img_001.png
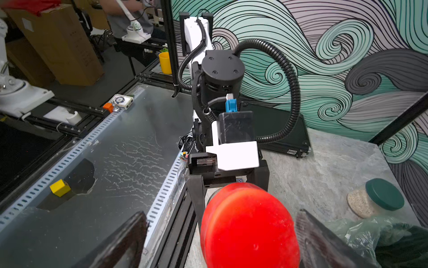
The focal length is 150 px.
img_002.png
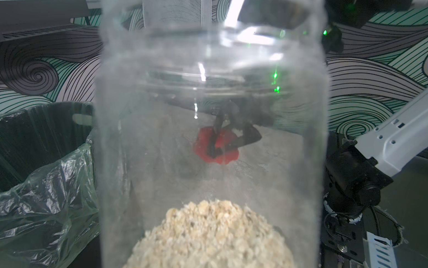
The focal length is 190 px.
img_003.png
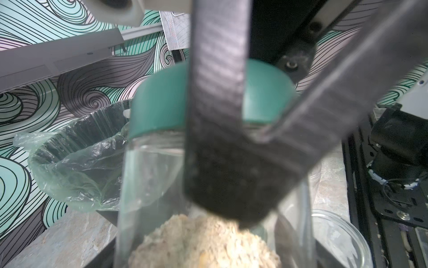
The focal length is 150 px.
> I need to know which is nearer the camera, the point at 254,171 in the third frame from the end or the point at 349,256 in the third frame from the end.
point at 349,256 in the third frame from the end
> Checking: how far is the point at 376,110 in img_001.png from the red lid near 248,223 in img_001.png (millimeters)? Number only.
822
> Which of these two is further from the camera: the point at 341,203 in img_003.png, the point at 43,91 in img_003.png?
point at 43,91 in img_003.png
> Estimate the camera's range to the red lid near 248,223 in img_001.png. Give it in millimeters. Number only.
93
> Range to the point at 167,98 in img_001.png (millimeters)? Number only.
787
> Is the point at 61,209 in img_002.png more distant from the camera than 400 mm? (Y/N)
N
